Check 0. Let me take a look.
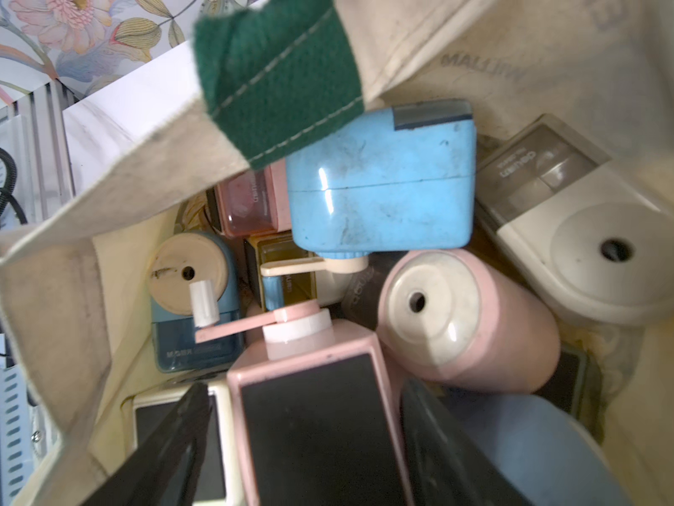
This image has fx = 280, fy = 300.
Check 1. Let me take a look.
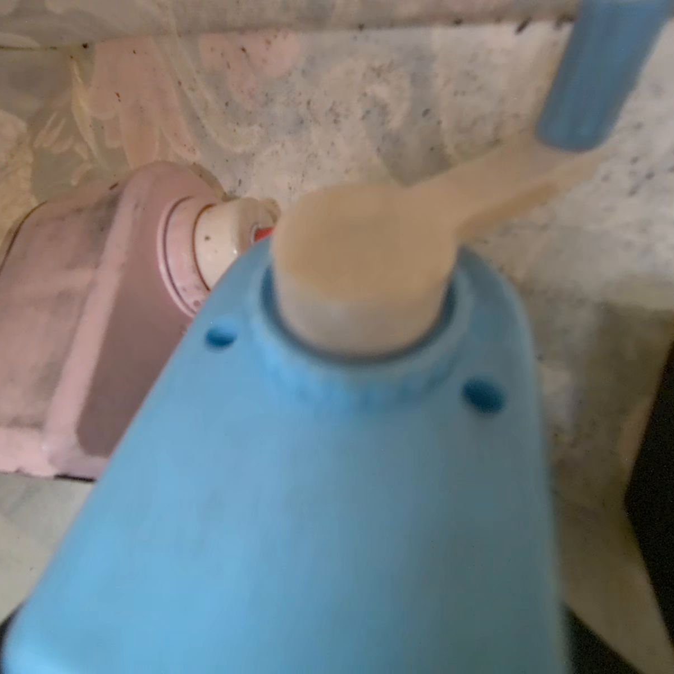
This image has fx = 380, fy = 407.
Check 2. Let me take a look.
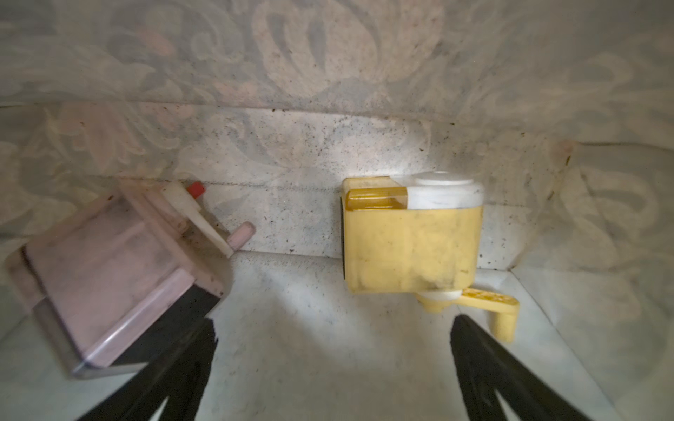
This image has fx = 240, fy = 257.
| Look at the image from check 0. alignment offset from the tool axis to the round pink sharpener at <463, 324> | 62 mm right; 14 mm up |
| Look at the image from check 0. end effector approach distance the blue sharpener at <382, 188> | 56 mm |
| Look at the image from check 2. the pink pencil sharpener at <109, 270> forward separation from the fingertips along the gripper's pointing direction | 26 mm |
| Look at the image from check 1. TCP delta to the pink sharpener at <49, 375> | 55 mm left; 38 mm up; 10 mm forward |
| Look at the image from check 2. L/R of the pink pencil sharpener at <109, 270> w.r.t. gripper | Left |
